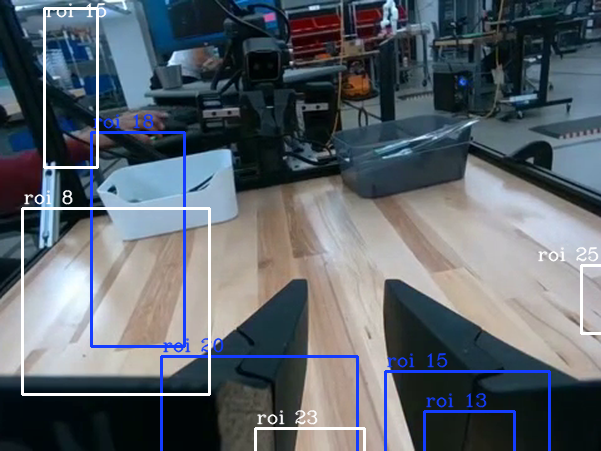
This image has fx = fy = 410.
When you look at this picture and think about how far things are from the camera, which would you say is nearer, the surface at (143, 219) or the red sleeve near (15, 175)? The surface at (143, 219)
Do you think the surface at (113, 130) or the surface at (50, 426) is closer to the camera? The surface at (50, 426)
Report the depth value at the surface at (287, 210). 613 mm
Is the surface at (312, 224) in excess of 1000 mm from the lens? Nope
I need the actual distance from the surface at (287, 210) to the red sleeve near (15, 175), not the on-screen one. 534 mm
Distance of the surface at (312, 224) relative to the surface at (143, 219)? 244 mm
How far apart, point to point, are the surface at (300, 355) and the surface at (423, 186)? 588 mm
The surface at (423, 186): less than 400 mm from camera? Nope
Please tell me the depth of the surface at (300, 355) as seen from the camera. 85 mm
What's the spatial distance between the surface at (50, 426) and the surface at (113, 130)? 794 mm
